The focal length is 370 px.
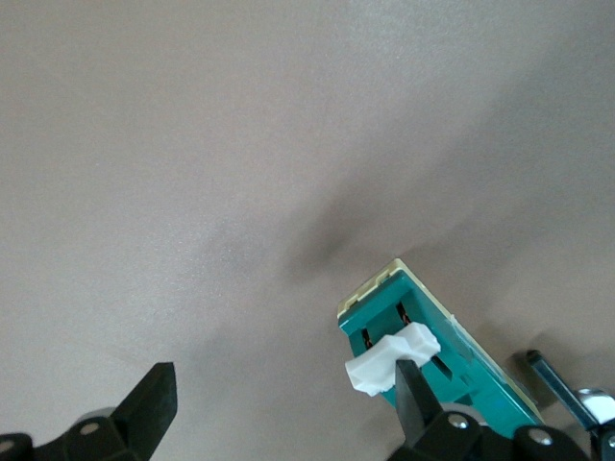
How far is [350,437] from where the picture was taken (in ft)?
0.759

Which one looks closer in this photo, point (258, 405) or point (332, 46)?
point (332, 46)

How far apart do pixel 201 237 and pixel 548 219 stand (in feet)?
0.604

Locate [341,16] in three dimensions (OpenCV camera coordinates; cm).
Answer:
(1.5, -10.3, 17.6)

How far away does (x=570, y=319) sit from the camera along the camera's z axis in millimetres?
197

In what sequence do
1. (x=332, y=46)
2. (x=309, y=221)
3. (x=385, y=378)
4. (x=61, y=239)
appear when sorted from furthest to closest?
(x=61, y=239), (x=309, y=221), (x=332, y=46), (x=385, y=378)

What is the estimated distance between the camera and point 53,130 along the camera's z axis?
208 mm

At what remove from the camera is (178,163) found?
203mm

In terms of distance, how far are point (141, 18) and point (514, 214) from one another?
0.214 m

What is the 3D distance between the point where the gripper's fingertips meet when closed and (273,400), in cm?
8.4

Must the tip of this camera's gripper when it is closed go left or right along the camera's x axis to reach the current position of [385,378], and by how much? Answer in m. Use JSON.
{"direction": "right", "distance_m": 0.043}

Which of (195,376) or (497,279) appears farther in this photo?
(195,376)

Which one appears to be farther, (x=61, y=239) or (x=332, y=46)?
(x=61, y=239)

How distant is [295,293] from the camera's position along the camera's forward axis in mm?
213

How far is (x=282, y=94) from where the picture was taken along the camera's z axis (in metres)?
0.188

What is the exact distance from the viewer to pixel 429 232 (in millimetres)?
195

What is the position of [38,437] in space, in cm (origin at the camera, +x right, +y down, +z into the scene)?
(-19.6, 14.9, 26.7)

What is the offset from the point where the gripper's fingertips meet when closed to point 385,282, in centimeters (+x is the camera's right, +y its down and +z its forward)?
(4.9, -3.4, 2.3)

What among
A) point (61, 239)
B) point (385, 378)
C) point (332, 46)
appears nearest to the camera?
point (385, 378)

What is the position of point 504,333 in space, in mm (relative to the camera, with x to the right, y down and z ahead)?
(107, 56, 203)

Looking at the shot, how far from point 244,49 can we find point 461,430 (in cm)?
18.4

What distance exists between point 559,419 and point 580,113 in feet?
0.552

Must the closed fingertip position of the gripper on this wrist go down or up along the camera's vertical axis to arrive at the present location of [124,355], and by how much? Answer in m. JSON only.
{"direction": "down", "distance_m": 0.020}

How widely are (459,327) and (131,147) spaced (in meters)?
0.204

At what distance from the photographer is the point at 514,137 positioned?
179 millimetres

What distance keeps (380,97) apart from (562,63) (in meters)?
0.083

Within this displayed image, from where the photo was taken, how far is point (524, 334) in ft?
0.662
